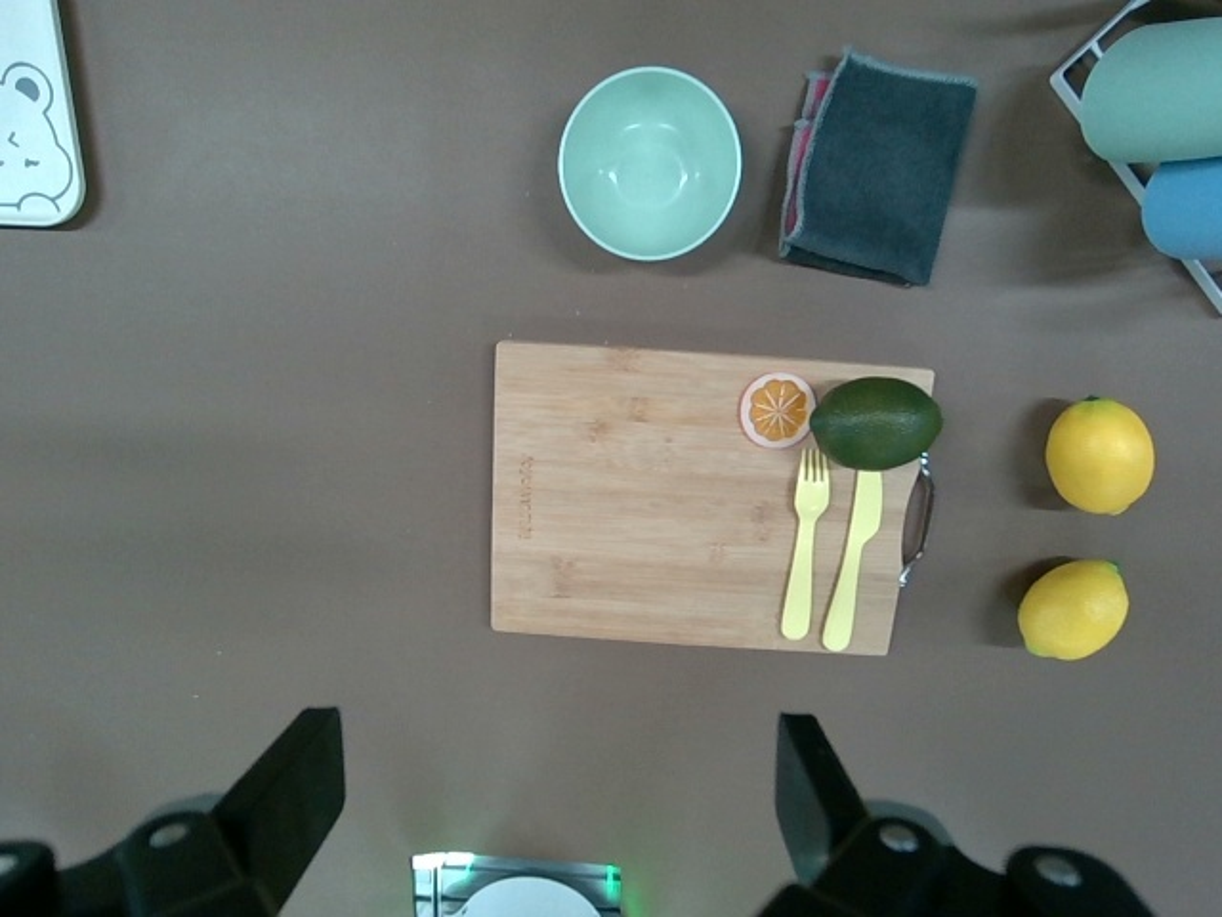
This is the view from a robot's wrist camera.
need width of the mint bowl at column 650, row 163
A: 7.5 inches
B: 4.8 inches
Answer: B
what's the real distance the cutting board at column 697, row 493 to the yellow fork at column 808, row 545
A: 6.2 inches
B: 3.8 inches
C: 2.3 inches
D: 1.4 inches
Answer: B
